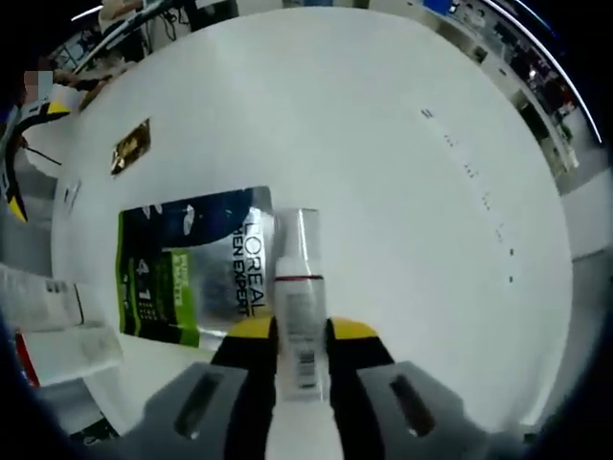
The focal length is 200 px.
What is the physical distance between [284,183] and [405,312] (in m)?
0.13

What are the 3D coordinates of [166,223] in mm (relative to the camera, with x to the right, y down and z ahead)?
(-110, -4, 133)

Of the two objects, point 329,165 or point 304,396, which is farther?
point 329,165

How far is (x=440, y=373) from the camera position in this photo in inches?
4.48

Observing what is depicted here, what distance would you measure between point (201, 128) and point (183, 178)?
56mm

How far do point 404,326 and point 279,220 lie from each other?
122mm

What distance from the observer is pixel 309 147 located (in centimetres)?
15.6

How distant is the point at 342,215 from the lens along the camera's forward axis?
14.3 centimetres

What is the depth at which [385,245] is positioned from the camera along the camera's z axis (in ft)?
0.46

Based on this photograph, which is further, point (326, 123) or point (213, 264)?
point (326, 123)

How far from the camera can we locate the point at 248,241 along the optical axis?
13.4 cm

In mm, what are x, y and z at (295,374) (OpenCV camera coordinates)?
(-5, 79, 89)

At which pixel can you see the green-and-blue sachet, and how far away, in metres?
(187,273), 0.125 metres

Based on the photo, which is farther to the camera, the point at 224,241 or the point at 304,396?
the point at 224,241

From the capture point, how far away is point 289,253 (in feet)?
0.39

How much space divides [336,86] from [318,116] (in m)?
0.06

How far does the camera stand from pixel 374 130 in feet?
0.54

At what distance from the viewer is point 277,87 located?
0.573 feet
